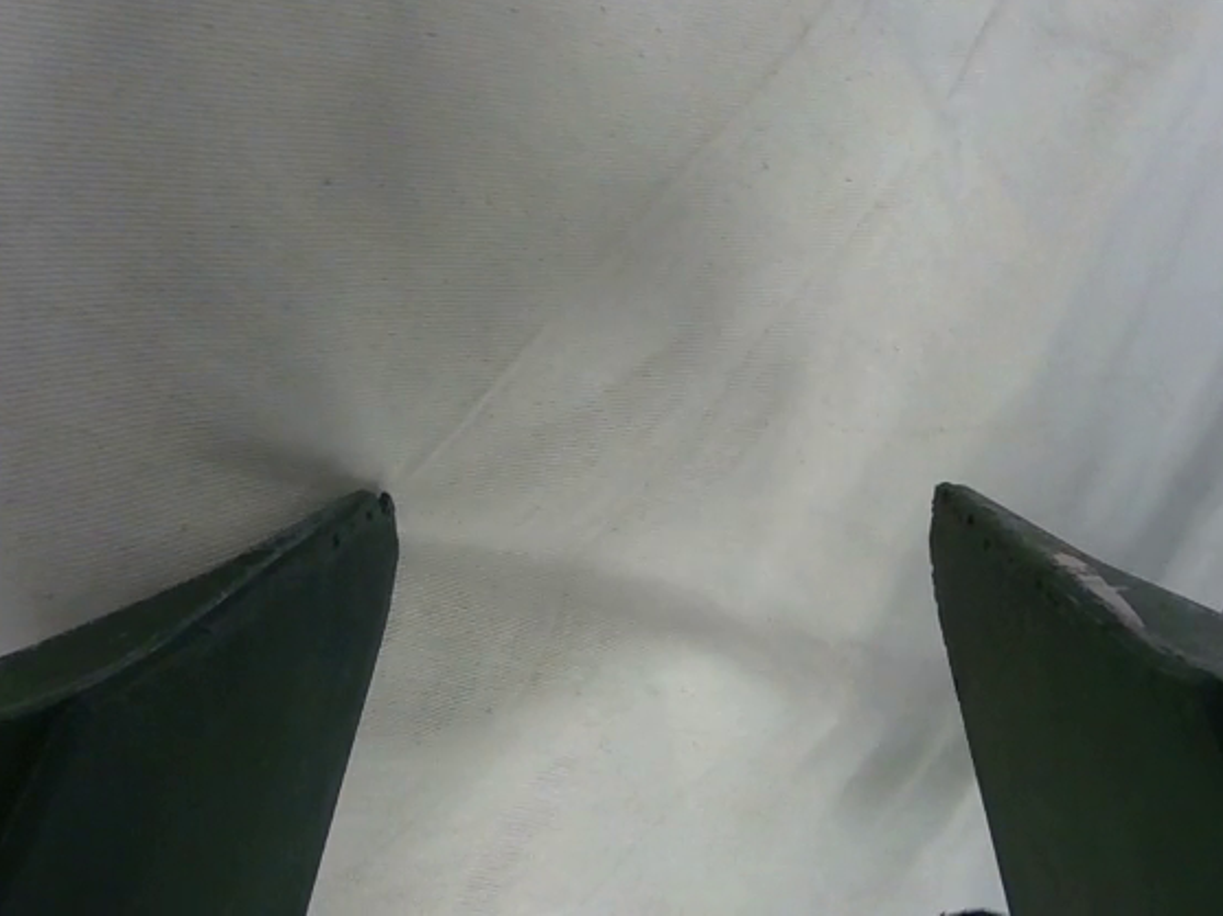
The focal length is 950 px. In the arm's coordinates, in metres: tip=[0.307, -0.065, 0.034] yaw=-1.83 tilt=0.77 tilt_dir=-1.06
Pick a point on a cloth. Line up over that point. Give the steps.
Cloth: pixel (654, 209)
Spot straight below the gripper: (579, 460)
Gap right in the picture ≈ 0.016 m
Gap up in the picture ≈ 0.042 m
Picture right, in the arm's axes = (cos(yaw), sin(yaw)) = (cos(-1.83), sin(-1.83)) = (-0.256, -0.967)
Picture up, in the arm's axes = (-sin(yaw), cos(yaw)) = (0.967, -0.256)
Move = gap right × picture right + gap up × picture up = 0.016 × (-0.256, -0.967) + 0.042 × (0.967, -0.256) = (0.037, -0.026) m
Target = tip + move = (0.307, -0.065) + (0.037, -0.026) = (0.344, -0.091) m
Distance to move = √(0.037² + (-0.026)²) = 0.045 m
Already lined up (within 0.02 m)? 0.045 ≥ 0.02, so no
